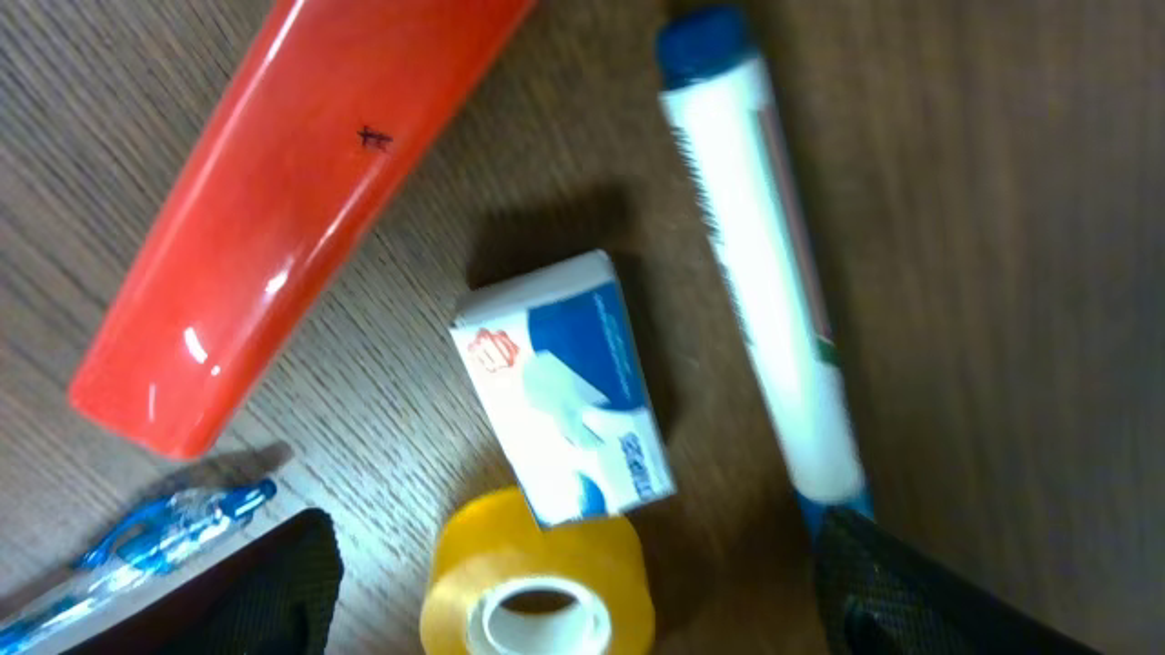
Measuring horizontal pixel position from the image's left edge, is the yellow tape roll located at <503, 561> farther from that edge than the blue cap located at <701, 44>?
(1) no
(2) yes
(1) no

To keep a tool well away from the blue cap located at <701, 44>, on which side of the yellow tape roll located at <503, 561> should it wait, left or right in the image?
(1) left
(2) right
(1) left

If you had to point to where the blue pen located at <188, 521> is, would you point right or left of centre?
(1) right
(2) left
(2) left

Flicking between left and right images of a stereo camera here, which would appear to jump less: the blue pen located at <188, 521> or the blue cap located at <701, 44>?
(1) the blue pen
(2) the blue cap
(1) the blue pen

